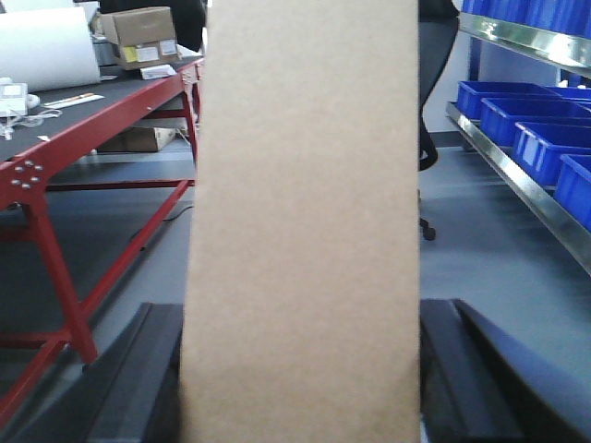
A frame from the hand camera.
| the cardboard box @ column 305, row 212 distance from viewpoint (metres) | 0.09 |
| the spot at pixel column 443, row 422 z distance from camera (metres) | 0.08 |
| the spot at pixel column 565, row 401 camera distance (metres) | 0.06 |
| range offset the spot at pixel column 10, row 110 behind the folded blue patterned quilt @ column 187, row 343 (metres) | folded blue patterned quilt not visible |
